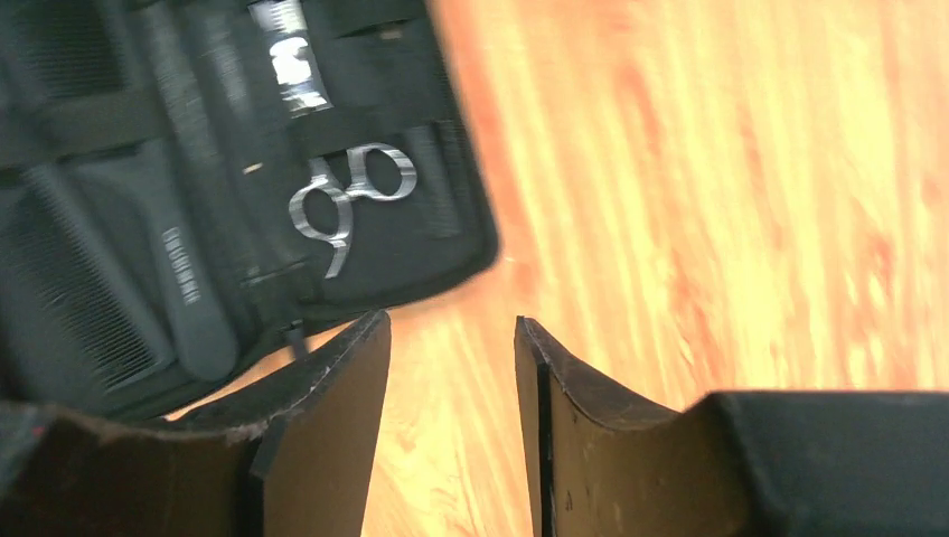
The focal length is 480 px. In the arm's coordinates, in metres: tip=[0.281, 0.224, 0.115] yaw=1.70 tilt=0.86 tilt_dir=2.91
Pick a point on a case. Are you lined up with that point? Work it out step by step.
Case: at (437, 258)
Spot straight below the gripper: (390, 288)
Offset right in the image ≈ 0.024 m
Offset up in the image ≈ 0.013 m
Image right, in the arm's axes = (cos(yaw), sin(yaw)) = (cos(1.70), sin(1.70)) = (-0.129, 0.992)
Image up, in the arm's axes = (-sin(yaw), cos(yaw)) = (-0.992, -0.129)
Move = offset right × image right + offset up × image up = 0.024 × (-0.129, 0.992) + 0.013 × (-0.992, -0.129) = (-0.016, 0.022) m
New position = tip + move = (0.281, 0.224) + (-0.016, 0.022) = (0.265, 0.246) m
Distance to move = √((-0.016)² + 0.022²) = 0.027 m
Lined up (within 0.02 m)? 0.027 ≥ 0.02, so no
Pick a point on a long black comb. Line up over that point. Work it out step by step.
Long black comb: at (99, 278)
Spot straight below the gripper: (390, 288)
Offset right in the image ≈ -0.112 m
Offset up in the image ≈ 0.013 m
Image right, in the arm's axes = (cos(yaw), sin(yaw)) = (cos(1.70), sin(1.70)) = (-0.129, 0.992)
Image up, in the arm's axes = (-sin(yaw), cos(yaw)) = (-0.992, -0.129)
Move = offset right × image right + offset up × image up = -0.112 × (-0.129, 0.992) + 0.013 × (-0.992, -0.129) = (0.002, -0.113) m
New position = tip + move = (0.281, 0.224) + (0.002, -0.113) = (0.283, 0.111) m
Distance to move = √(0.002² + (-0.113)²) = 0.113 m
Lined up before the move (within 0.02 m)? 0.113 ≥ 0.02, so no
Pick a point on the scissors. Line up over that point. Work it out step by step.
Scissors: at (346, 196)
Spot straight below the gripper: (390, 288)
Offset right in the image ≈ -0.020 m
Offset up in the image ≈ 0.043 m
Image right, in the arm's axes = (cos(yaw), sin(yaw)) = (cos(1.70), sin(1.70)) = (-0.129, 0.992)
Image up, in the arm's axes = (-sin(yaw), cos(yaw)) = (-0.992, -0.129)
Move = offset right × image right + offset up × image up = -0.020 × (-0.129, 0.992) + 0.043 × (-0.992, -0.129) = (-0.040, -0.025) m
New position = tip + move = (0.281, 0.224) + (-0.040, -0.025) = (0.241, 0.199) m
Distance to move = √((-0.040)² + (-0.025)²) = 0.047 m
Lined up before the move (within 0.02 m)? 0.047 ≥ 0.02, so no
